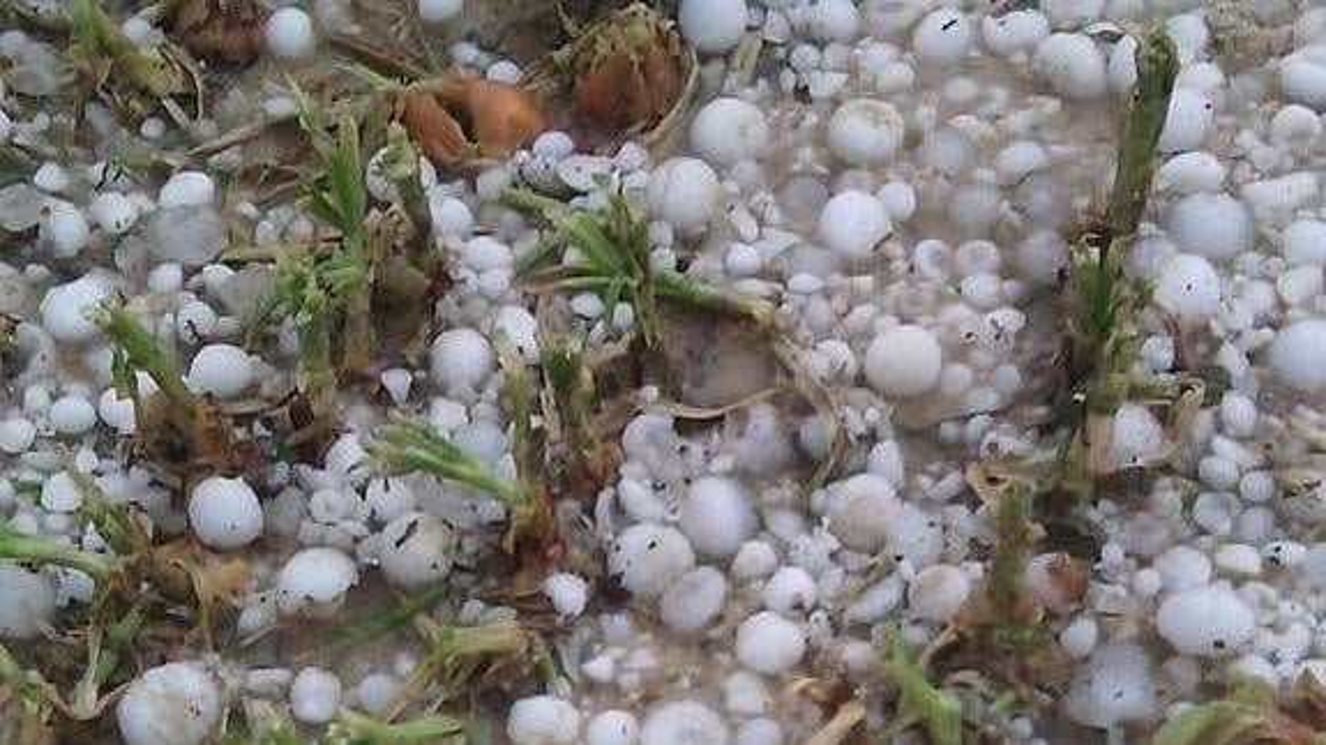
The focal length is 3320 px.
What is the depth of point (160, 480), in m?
0.682
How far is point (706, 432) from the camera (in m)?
0.691
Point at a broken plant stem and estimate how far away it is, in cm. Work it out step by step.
Position in the image: (441, 460)
Edge pixels: (379, 432), (529, 499)
Size in pixels = √((529 − 379)² + (499 − 432)²) = 164 px
Actual size ≈ 3.2 cm
Depth = focal length × actual size / size in pixels = 3320 × 3.2 / 164 = 64.8 cm
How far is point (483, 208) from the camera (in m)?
0.723
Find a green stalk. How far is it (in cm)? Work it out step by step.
Position in the image: (1142, 132)
Edge pixels: (1119, 236), (1163, 28)
Size in pixels = √((1163 − 1119)² + (236 − 28)²) = 213 px
Actual size ≈ 4.4 cm
Depth = focal length × actual size / size in pixels = 3320 × 4.4 / 213 = 68.6 cm
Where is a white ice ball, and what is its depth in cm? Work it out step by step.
Position in the image: (1204, 621)
Edge pixels: (1156, 621), (1255, 623)
Size in pixels = √((1255 − 1156)² + (623 − 621)²) = 99 px
Actual size ≈ 2.0 cm
Depth = focal length × actual size / size in pixels = 3320 × 2.0 / 99 = 67.1 cm
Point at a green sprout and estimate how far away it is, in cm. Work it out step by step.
Position in the image: (328, 268)
Edge pixels: (321, 414), (342, 111)
Size in pixels = √((342 − 321)² + (414 − 111)²) = 304 px
Actual size ≈ 6.2 cm
Depth = focal length × actual size / size in pixels = 3320 × 6.2 / 304 = 67.7 cm
